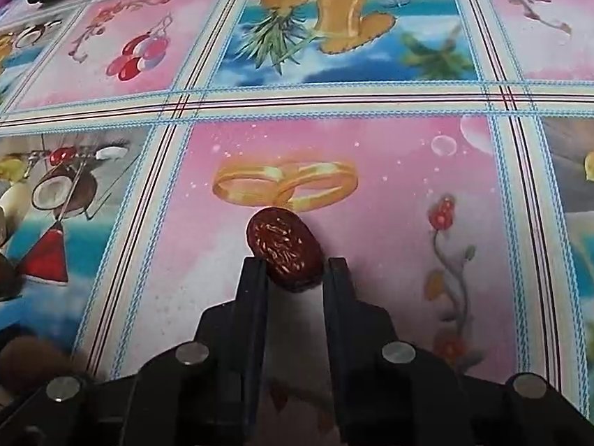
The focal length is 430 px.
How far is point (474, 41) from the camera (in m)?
0.189
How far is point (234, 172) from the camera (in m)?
0.163
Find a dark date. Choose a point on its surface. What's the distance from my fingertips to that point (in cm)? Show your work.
Where the fingertips would meet: at (298, 277), depth ≈ 12.9 cm
Dark date: at (278, 236), depth ≈ 13.0 cm
Forward = object depth − fingertip depth = 13.0 − 12.9 = 0.1 cm
Right of the fingertips ≈ -0.6 cm
Down from the fingertips ≈ -1.3 cm
Total distance = √(forward² + right² + down²) = √(0.1² + (-0.6)² + (-1.3)²) = 1.4 cm
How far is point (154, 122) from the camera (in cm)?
19.0
